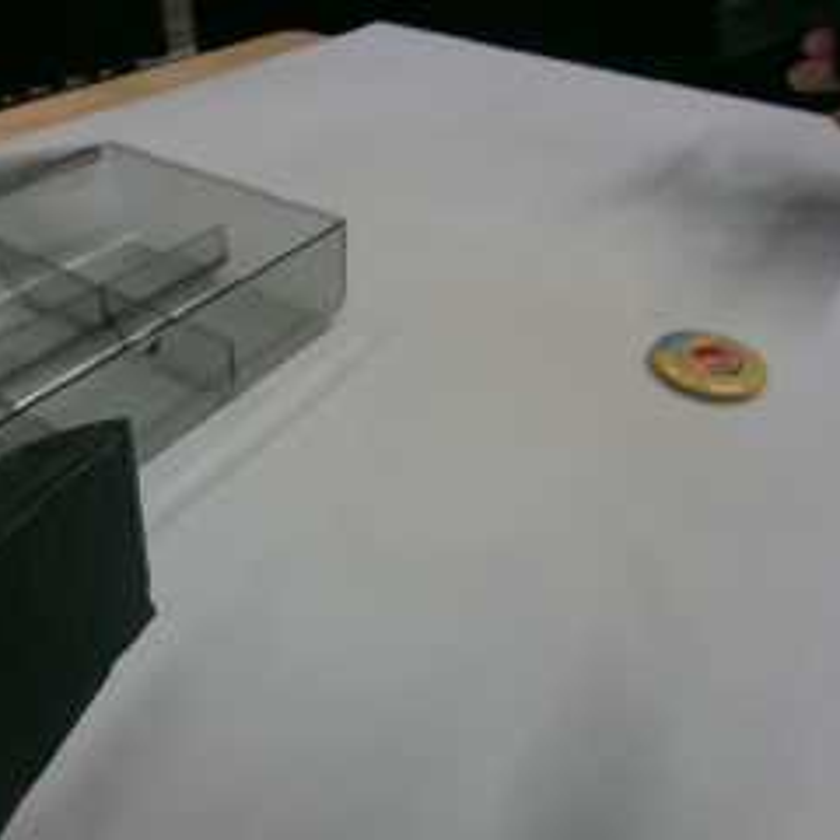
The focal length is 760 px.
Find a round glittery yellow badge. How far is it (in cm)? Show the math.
Pixel: (708, 365)
Edge pixels: (651, 345), (764, 383)
Size in the image = sqrt((764 - 651)^2 + (383 - 345)^2) = 119 px
Real size: about 4.3 cm
Distance from the camera = focal length * real size / size in the image = 760 * 4.3 / 119 = 27.5 cm
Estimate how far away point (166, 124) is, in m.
0.455
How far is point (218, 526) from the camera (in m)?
0.219
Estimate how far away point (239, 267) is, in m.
0.311
